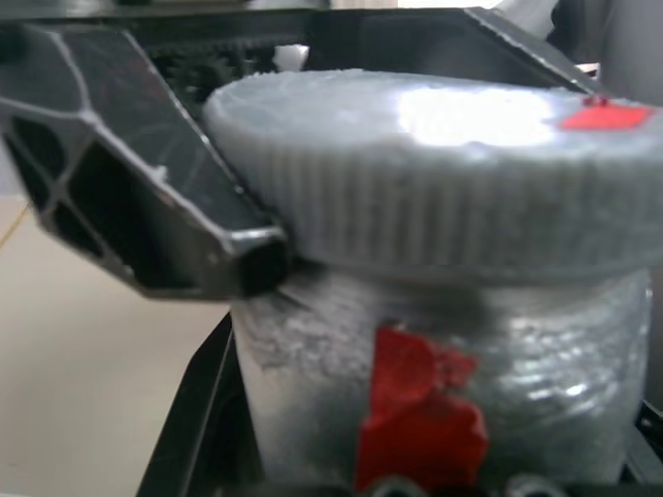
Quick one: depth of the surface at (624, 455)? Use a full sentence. The surface at (624, 455) lies at roughly 6.3 centimetres from the camera.
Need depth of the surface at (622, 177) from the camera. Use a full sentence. The surface at (622, 177) is at a depth of 4.6 centimetres.
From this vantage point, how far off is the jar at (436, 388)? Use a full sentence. The jar at (436, 388) is at a depth of 5.5 centimetres.
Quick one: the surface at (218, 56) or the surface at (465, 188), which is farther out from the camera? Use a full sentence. Of the surface at (465, 188) and the surface at (218, 56), the more distant from the viewpoint is the surface at (218, 56).
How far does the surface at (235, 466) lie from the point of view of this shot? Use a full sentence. The surface at (235, 466) is at a depth of 6.1 centimetres.
